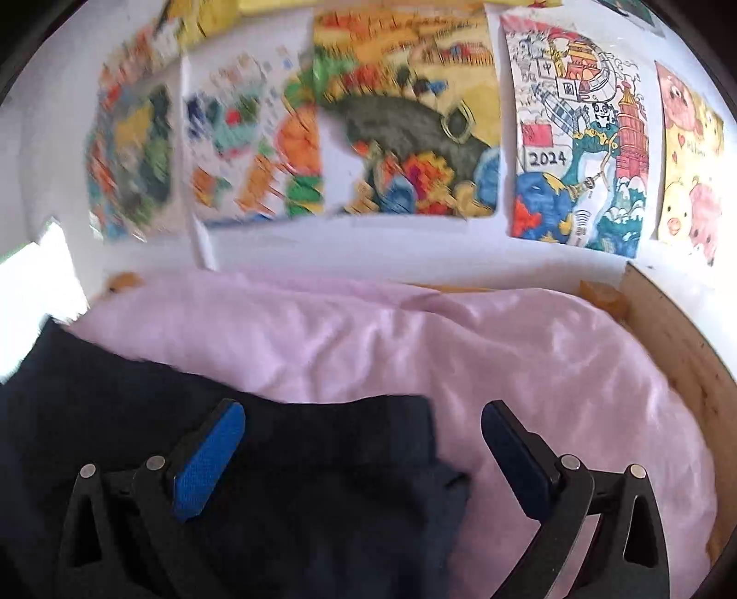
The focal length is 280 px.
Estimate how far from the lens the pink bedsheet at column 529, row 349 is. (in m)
around 0.234 metres

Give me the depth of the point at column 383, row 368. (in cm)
around 27.5 centimetres

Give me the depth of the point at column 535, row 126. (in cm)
around 26.4 centimetres

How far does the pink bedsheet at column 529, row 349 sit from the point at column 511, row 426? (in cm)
around 18.1 centimetres

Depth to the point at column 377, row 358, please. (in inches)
around 11.3 inches

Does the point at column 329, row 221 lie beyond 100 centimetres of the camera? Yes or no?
no

